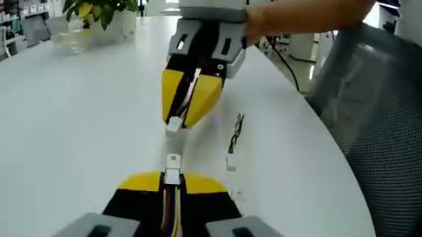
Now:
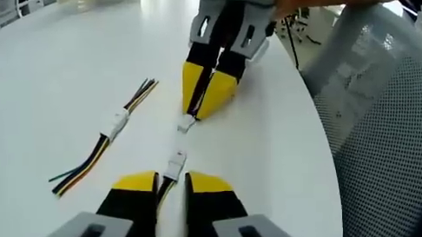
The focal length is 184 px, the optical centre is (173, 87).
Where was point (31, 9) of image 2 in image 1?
[19, 48]
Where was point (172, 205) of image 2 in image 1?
hidden
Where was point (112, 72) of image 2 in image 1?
[138, 120]
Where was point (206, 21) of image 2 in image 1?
moved
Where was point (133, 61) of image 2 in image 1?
[155, 107]
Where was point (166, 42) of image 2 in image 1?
hidden
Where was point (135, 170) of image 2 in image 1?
hidden
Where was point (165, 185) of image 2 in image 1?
hidden
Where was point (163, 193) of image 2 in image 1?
hidden
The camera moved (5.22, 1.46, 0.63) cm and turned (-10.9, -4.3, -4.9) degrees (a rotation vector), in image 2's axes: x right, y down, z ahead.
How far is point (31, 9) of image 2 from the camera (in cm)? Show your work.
Same point in image 1: (19, 48)
Lens distortion: too large to triangulate
Estimated depth ≈ 209.4 cm
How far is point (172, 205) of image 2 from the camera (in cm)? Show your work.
Same point in image 1: hidden, so can't triangulate
Estimated depth ≈ 10.7 cm
